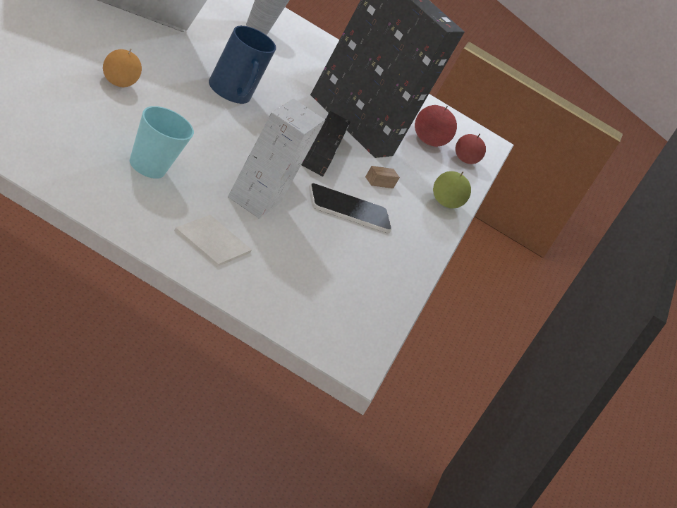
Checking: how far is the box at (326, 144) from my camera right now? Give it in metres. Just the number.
2.9

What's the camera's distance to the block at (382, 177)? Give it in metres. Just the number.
2.9

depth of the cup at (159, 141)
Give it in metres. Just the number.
2.6

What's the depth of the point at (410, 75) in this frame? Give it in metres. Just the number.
2.9

